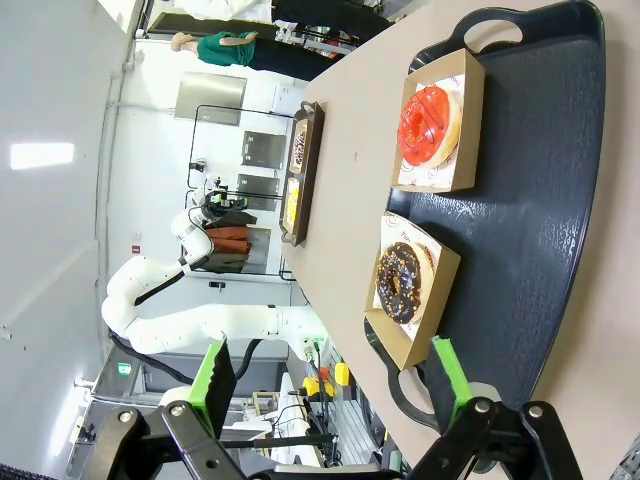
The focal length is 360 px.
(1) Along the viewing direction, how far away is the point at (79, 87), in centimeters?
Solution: 262.8
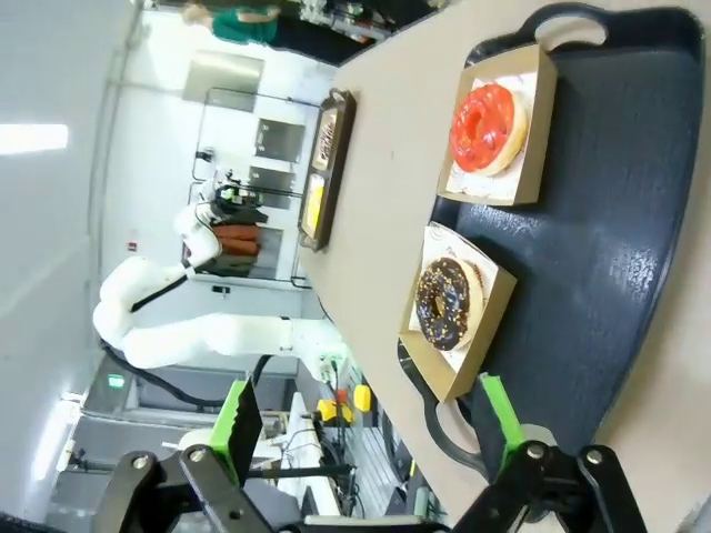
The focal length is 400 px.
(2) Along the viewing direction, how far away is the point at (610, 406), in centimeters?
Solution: 22.2
